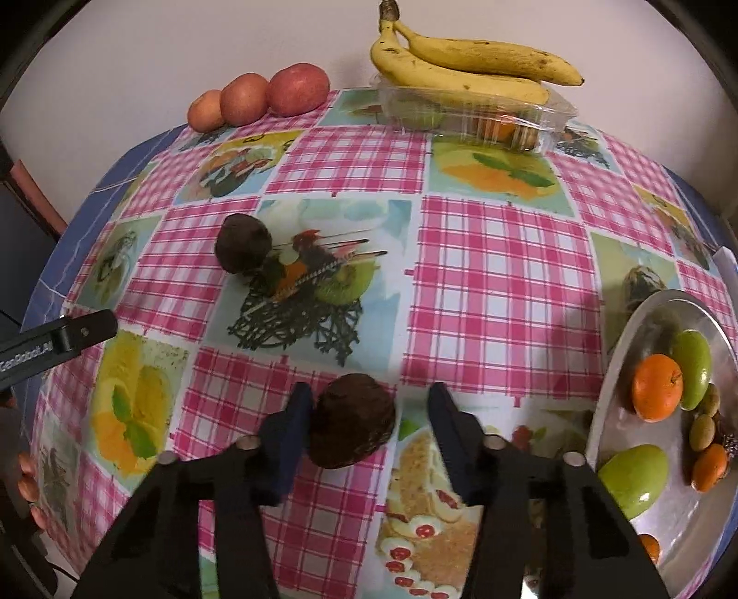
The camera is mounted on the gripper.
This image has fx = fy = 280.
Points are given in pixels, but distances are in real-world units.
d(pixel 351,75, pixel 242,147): 192 mm
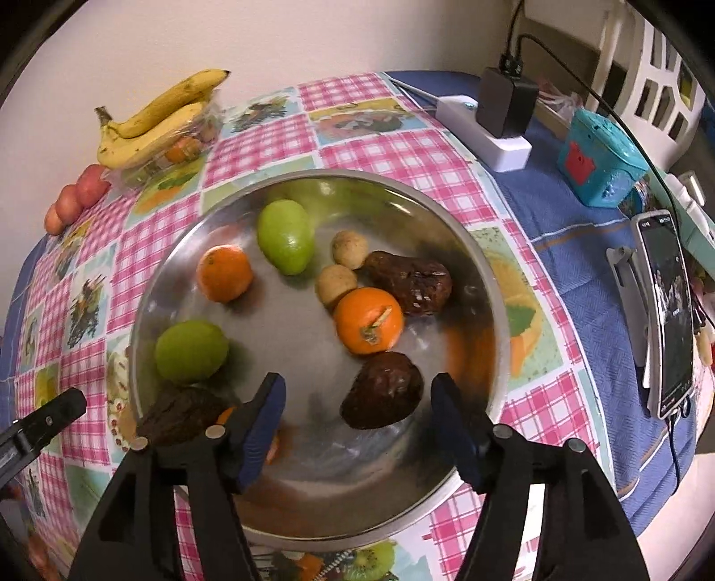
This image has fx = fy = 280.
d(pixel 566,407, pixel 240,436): 181 mm
